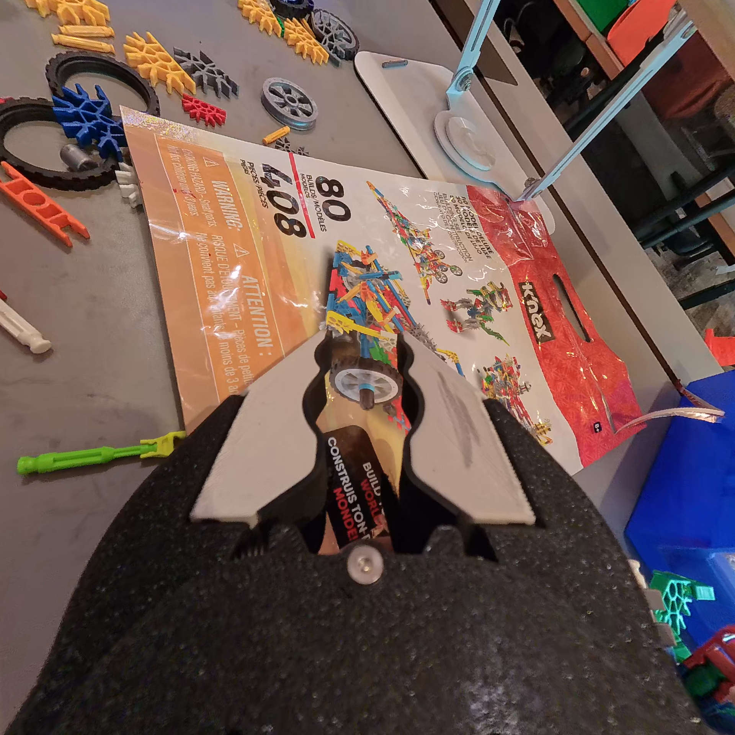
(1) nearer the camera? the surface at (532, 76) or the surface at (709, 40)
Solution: surface at (709, 40)
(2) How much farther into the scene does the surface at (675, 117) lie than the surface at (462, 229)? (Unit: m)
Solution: 0.95
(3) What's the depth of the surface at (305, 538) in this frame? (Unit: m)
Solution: 0.13
